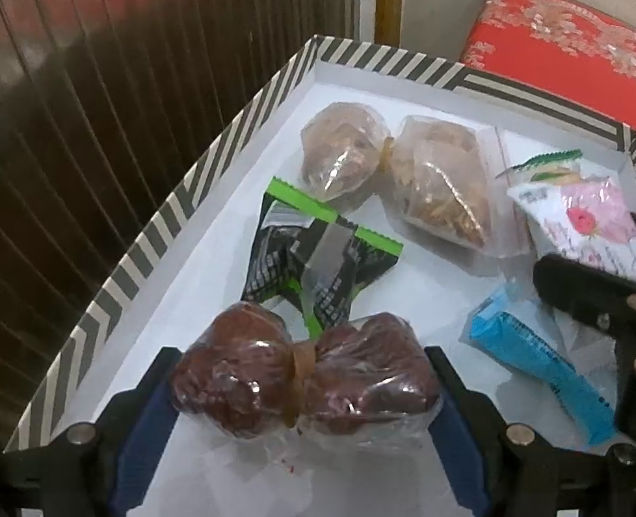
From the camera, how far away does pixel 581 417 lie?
0.363 feet

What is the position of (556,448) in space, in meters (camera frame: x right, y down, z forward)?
(0.054, 0.043, 0.070)

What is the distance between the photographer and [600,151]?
0.200 m

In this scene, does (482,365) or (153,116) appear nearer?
(482,365)

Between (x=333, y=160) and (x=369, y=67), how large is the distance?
0.102 metres

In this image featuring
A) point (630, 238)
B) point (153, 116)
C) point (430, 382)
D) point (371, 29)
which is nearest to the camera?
point (430, 382)

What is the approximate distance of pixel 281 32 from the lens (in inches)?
15.20

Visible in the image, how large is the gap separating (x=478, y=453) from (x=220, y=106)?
1.142 ft

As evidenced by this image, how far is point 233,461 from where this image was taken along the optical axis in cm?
12.7

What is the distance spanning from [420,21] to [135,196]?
60.5cm

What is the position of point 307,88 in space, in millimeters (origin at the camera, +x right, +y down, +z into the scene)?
(-6, -107, 236)

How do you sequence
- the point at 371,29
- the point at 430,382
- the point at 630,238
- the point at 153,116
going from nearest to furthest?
the point at 430,382 → the point at 630,238 → the point at 153,116 → the point at 371,29

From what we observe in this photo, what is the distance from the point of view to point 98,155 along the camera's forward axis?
0.232 m

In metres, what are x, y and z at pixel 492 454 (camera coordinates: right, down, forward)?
(0.037, 0.041, 0.070)

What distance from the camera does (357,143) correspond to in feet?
0.558

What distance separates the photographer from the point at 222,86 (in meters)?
0.334

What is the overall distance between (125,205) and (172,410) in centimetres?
22.1

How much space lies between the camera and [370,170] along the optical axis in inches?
6.56

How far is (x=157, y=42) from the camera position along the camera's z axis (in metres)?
0.238

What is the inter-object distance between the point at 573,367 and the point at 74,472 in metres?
0.146

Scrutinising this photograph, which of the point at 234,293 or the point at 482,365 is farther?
the point at 234,293

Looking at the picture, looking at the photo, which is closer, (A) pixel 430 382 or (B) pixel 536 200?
(A) pixel 430 382

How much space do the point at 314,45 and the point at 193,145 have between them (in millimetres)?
151
